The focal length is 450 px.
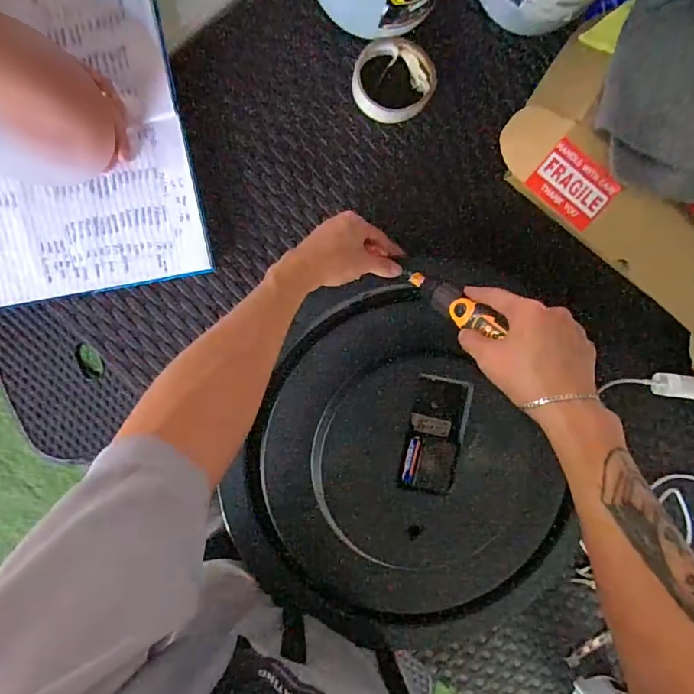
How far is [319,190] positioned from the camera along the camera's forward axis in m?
0.519

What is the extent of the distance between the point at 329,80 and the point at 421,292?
25.9 centimetres

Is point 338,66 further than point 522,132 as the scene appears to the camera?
Yes

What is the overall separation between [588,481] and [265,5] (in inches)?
21.85

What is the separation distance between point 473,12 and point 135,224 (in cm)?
43.2

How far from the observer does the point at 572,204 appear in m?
0.436

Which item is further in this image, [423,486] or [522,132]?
[423,486]

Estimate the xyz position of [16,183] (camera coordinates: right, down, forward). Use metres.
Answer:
(-0.332, -0.165, 0.454)

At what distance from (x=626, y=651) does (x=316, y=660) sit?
0.272m

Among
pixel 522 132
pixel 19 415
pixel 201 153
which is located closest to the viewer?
pixel 522 132

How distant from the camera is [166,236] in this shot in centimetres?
48.0

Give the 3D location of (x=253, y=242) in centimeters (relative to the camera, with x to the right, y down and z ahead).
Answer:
(-10.6, -11.8, 51.1)

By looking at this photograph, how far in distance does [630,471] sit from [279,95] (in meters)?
0.496

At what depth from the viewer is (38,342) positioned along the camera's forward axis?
0.717 m

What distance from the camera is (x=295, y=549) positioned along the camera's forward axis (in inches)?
19.75

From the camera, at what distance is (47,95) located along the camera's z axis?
454 millimetres

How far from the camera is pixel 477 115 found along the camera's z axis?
0.528 meters

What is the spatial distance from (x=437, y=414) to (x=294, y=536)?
21.0 cm

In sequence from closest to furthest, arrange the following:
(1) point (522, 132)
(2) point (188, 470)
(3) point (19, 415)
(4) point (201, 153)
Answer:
(2) point (188, 470)
(1) point (522, 132)
(4) point (201, 153)
(3) point (19, 415)

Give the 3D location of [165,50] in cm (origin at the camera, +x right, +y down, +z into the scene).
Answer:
(-18.6, -30.5, 46.4)

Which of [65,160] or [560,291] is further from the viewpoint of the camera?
[560,291]

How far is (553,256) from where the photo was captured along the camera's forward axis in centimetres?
51.7

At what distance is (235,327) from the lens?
1.103ft
